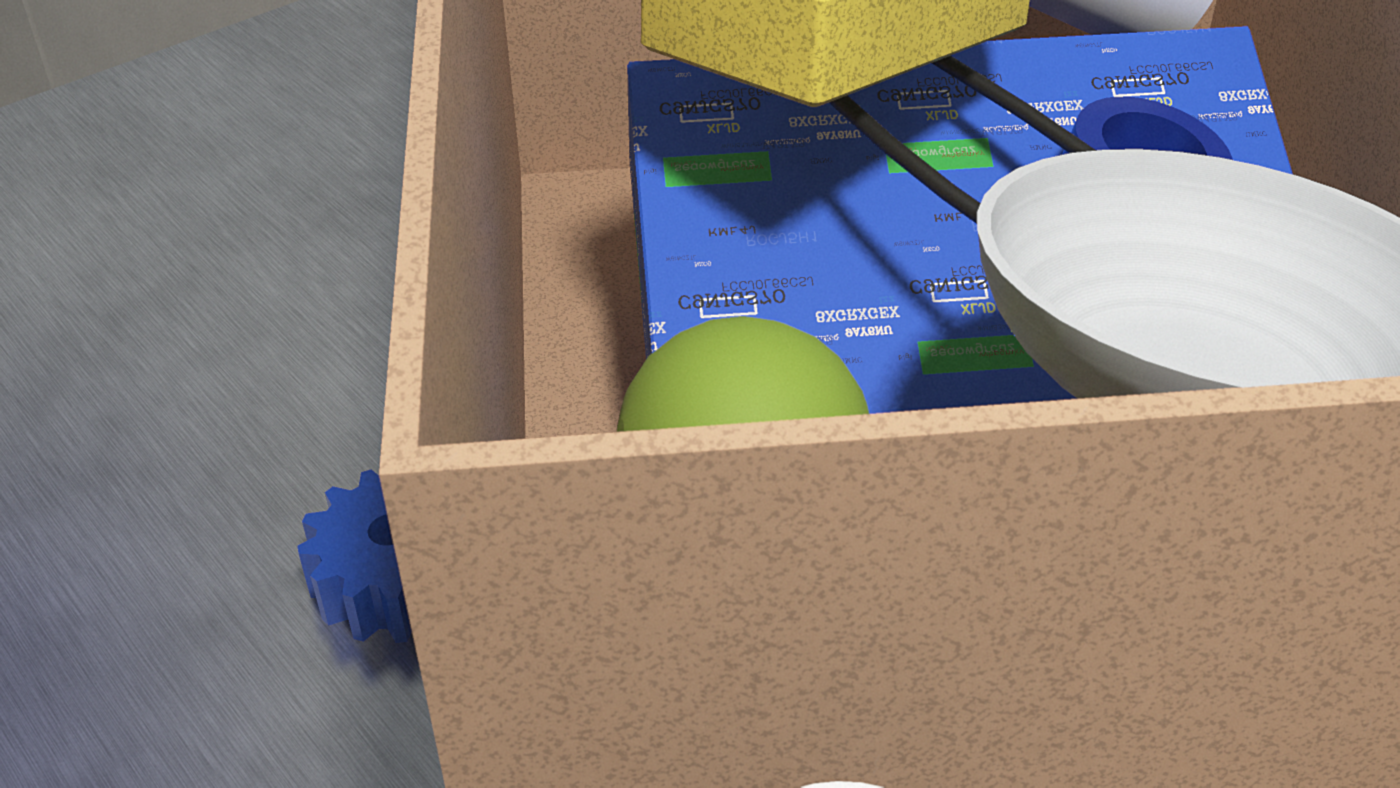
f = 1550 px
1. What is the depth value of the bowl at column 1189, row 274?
15.2 in
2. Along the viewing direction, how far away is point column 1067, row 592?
10.0 in
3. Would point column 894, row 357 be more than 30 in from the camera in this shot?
no
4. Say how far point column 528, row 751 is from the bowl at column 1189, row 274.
8.3 in
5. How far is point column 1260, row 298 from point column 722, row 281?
6.1 in
